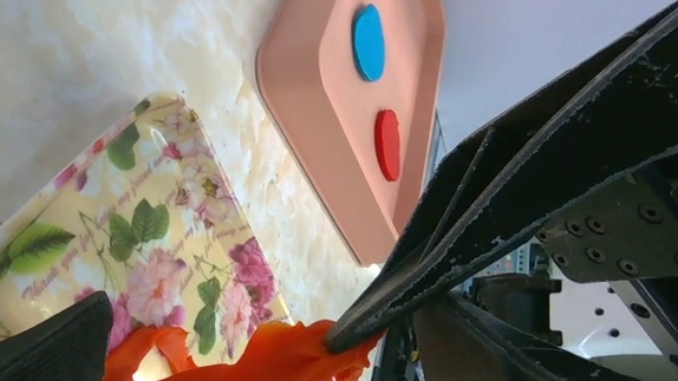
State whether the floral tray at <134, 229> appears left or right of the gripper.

left

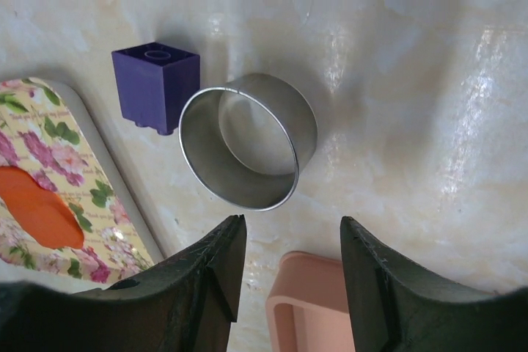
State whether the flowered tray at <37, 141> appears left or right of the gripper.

left

